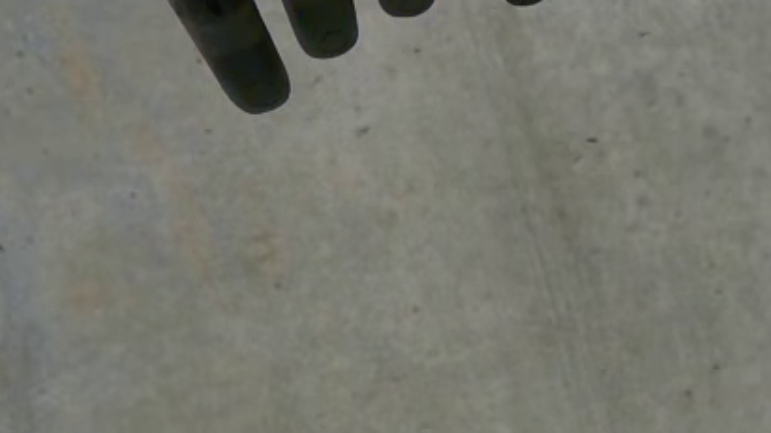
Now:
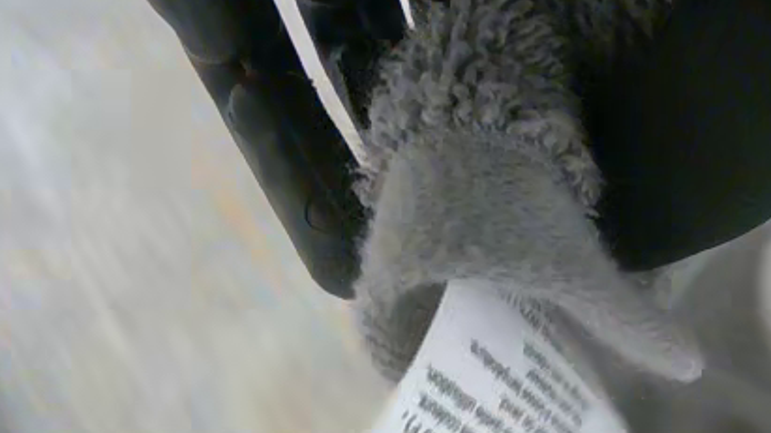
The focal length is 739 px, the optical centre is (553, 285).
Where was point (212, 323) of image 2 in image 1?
[38, 178]
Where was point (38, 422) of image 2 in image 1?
out of view
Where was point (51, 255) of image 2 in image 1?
out of view
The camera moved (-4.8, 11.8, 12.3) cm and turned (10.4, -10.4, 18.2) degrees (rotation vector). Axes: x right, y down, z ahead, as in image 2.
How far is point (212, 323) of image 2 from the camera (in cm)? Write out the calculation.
In image 1: (38, 178)
Lens distortion: small
Corrected for the turn = (38, 178) rotated by (-10.4, 10.4, -18.2) degrees = (225, 446)
Shift in y = 446 - 323 = 123 px
Pixels from centre = 446 - 285 = 161 px
Depth = (focal length · move down - pixels from centre · move ahead) / shift = (739 · 11.8 - 161 · 12.3) / 123 = (8720.2 - 1980.3) / 123 = 6739.9 / 123 = 54.8 cm
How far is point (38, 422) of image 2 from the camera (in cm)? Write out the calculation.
In image 1: out of view, so can't triangulate
Estimated depth ≈ 52.7 cm
